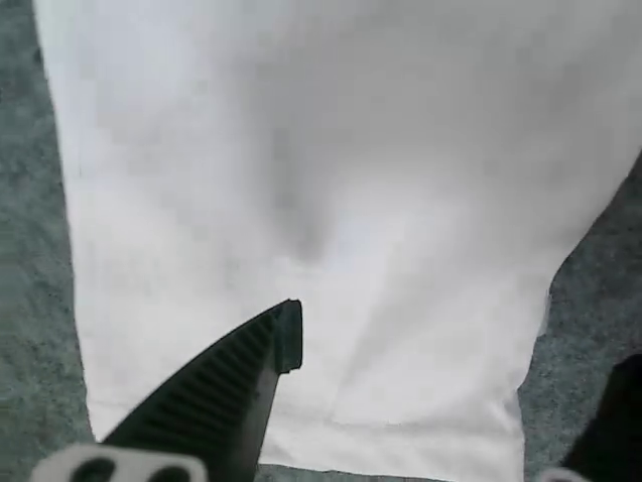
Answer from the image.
Q: The spot at column 256, row 417 — depth? A rough figure will do.
A: 4 in
Q: Looking at this photo, what's the depth of the spot at column 476, row 96? A rough figure will do.
A: 5 in
Q: I'd like the distance from the camera to the spot at column 522, row 467. A rough figure will do.
A: 7 in
